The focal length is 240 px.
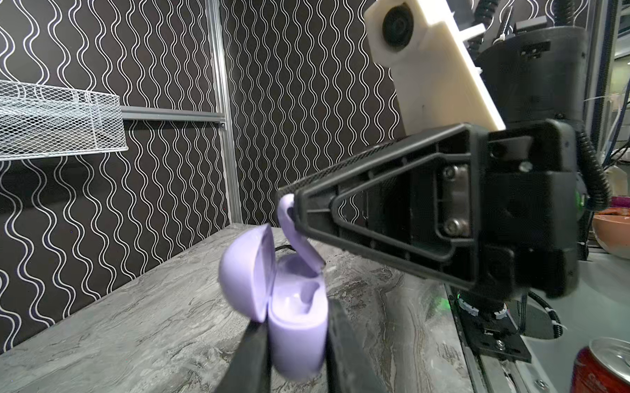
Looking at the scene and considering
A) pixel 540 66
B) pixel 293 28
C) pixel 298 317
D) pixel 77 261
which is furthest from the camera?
pixel 293 28

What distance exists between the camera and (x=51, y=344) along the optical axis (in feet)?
1.323

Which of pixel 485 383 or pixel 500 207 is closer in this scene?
pixel 500 207

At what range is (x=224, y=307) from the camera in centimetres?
48.6

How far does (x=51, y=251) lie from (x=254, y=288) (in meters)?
0.668

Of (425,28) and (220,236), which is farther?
(220,236)

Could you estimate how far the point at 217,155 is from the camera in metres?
0.911

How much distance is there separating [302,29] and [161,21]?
430 millimetres

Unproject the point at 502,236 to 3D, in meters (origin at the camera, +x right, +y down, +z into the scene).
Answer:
(0.078, 0.015, 0.104)

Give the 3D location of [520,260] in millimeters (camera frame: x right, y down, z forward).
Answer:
(83, 24, 102)

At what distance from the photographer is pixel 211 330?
0.430 metres

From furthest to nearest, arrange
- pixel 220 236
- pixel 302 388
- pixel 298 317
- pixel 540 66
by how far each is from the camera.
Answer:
pixel 220 236, pixel 302 388, pixel 540 66, pixel 298 317

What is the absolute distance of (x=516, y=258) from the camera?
10.0cm

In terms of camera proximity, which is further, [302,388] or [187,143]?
[187,143]

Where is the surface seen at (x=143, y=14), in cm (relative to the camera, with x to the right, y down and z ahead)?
(-48.4, -48.0, 60.9)

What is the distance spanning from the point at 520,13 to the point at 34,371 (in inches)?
43.73

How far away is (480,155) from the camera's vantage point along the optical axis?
10.4 centimetres

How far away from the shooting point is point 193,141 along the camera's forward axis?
798 millimetres

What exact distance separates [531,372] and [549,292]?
0.369 meters

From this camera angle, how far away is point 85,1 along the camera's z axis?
488mm

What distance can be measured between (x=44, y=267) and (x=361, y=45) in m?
0.901

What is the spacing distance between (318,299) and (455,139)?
0.084 metres

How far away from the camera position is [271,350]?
7.2 centimetres
